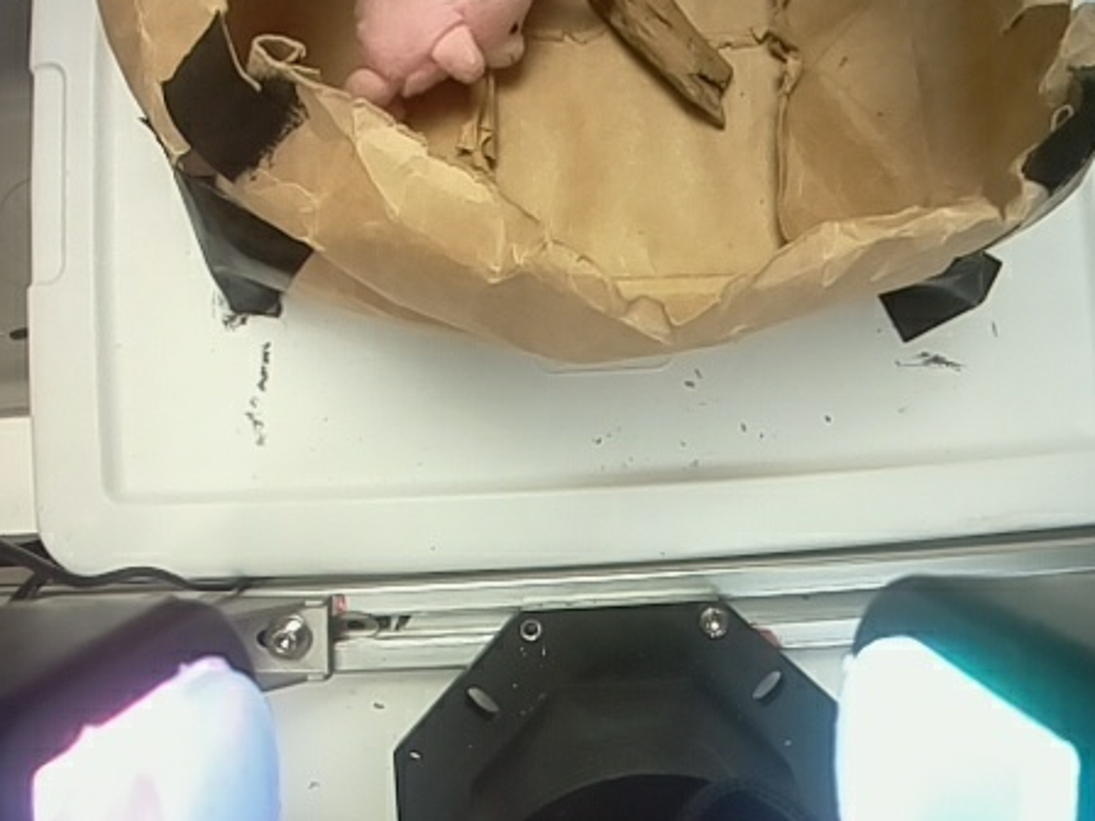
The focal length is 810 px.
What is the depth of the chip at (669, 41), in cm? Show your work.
True size ≈ 2.1 cm
Edges: (645, 64), (690, 23)
Apparent size = √((690 - 645)² + (64 - 23)²) = 61 px
Depth = focal length · true size / apparent size = 810 · 2.1 / 61 = 27.9 cm
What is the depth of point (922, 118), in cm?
28.1
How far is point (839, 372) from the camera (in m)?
0.28
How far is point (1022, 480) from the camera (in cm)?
27.9
